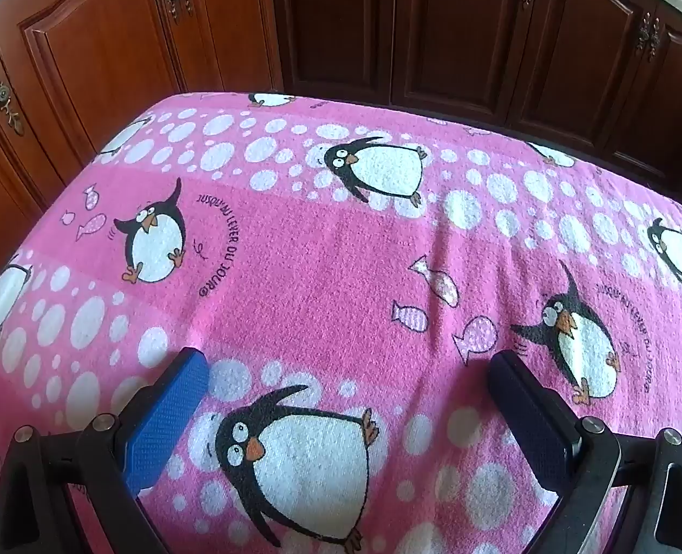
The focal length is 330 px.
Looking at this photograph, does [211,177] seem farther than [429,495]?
Yes

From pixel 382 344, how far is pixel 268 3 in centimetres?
111.6

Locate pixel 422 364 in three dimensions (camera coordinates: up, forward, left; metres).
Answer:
(-0.029, 0.106, -0.027)

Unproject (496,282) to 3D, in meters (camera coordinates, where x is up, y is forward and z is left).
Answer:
(-0.003, 0.122, -0.061)

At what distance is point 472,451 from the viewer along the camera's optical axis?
89mm

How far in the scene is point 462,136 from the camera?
0.583ft

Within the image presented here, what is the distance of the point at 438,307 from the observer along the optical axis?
0.385 ft

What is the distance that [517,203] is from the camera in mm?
145

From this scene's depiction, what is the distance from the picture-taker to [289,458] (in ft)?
0.297

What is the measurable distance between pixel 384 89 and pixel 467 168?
1007mm

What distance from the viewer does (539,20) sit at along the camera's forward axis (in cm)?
61.2

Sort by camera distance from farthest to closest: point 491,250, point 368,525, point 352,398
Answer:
point 491,250 > point 352,398 > point 368,525

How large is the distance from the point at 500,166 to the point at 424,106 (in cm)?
100.1

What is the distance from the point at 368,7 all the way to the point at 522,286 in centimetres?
102.3

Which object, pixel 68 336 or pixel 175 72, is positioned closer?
pixel 68 336

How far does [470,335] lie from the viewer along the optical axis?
11.1 cm

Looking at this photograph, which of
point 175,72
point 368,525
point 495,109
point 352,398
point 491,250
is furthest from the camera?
point 495,109

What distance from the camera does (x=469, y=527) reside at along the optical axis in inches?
2.97

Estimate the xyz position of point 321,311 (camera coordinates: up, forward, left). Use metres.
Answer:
(-0.012, 0.118, 0.007)

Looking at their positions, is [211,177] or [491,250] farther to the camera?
[211,177]

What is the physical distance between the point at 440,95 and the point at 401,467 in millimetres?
1121

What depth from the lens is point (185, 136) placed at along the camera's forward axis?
18.3 centimetres
